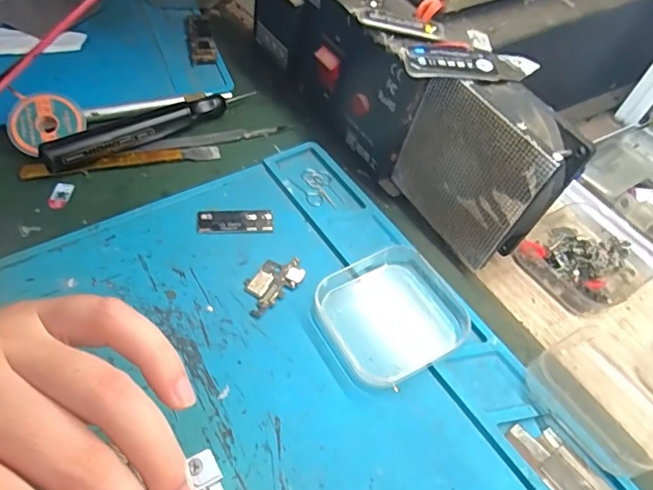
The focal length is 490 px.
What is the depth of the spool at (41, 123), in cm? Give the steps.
Edge pixels: (6, 123), (87, 123)
Real size ≈ 5.2 cm
Apparent size = 87 − 6 = 81 px
Depth = focal length × real size ÷ apparent size = 490 × 5.2 ÷ 81 = 31.5 cm
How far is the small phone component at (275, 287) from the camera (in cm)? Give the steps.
Edge pixels: (250, 314), (304, 269)
Real size ≈ 3.8 cm
Apparent size = √((304 − 250)² + (314 − 269)²) = 70 px
Depth = focal length × real size ÷ apparent size = 490 × 3.8 ÷ 70 = 26.6 cm
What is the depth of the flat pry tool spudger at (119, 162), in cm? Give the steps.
Edge pixels: (18, 173), (219, 151)
Real size ≈ 12.9 cm
Apparent size = √((219 − 18)² + (173 − 151)²) = 202 px
Depth = focal length × real size ÷ apparent size = 490 × 12.9 ÷ 202 = 31.3 cm
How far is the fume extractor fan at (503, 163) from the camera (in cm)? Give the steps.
Edge pixels: (535, 95), (427, 222)
Real size ≈ 8.9 cm
Apparent size = √((535 − 427)² + (222 − 95)²) = 167 px
Depth = focal length × real size ÷ apparent size = 490 × 8.9 ÷ 167 = 26.1 cm
